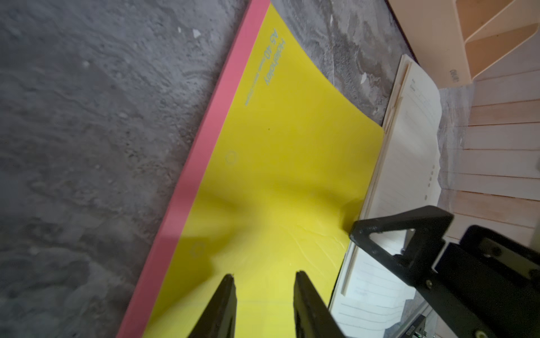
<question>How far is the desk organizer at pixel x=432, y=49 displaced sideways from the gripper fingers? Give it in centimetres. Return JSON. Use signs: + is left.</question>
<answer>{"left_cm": -19.5}</answer>
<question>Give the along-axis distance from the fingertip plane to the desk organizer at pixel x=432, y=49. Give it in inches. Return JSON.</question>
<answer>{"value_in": 7.6}</answer>
